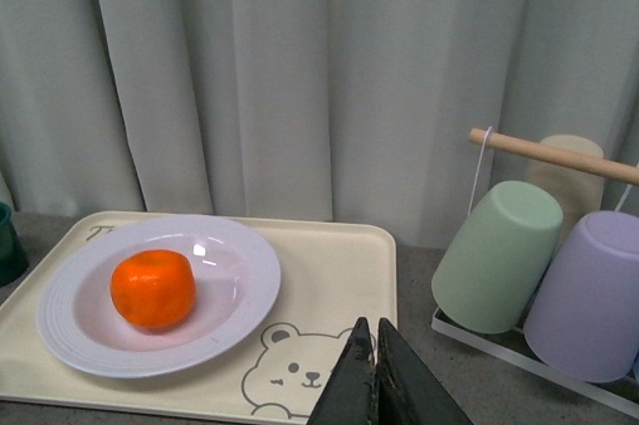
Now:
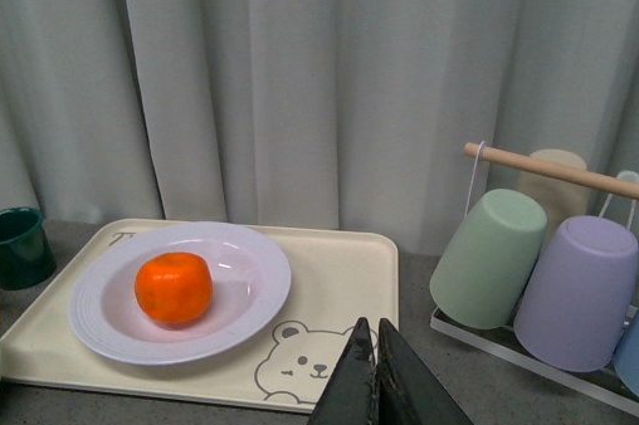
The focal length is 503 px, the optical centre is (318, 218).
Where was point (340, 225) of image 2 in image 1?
[333, 216]
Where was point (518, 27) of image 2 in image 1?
[527, 0]
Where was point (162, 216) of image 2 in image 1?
[143, 208]
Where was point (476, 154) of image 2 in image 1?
[482, 141]
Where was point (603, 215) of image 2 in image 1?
[621, 207]
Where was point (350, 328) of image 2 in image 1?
[346, 330]
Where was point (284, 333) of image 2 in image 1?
[274, 337]
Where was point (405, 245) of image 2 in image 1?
[404, 238]
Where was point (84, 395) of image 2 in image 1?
[55, 410]
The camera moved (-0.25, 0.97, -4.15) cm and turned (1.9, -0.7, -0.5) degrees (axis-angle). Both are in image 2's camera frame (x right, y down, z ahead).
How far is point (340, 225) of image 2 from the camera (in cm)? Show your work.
Same point in image 1: (333, 216)
Lens distortion: small
With the camera's turn undone = (333, 216) rotated by (-1.9, 0.7, 0.5) degrees = (339, 233)
Parallax in y = 233 - 225 = 8 px, too small to triangulate
Depth: about 65.3 cm
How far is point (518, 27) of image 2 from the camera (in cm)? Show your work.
Same point in image 1: (527, 0)
Lens distortion: small
With the camera's turn undone = (527, 0) rotated by (-1.9, 0.7, 0.5) degrees = (533, 20)
Parallax in x = 533 - 518 = 15 px
Pixels from centre = 533 - 318 = 215 px
Depth = (focal length * move right - pixels from centre * move ahead) / parallax = (503 * (-0.25) - 215 * (-4.15)) / 15 = (-125.75 - (-892.25)) / 15 = 766.5 / 15 = 51.1 cm
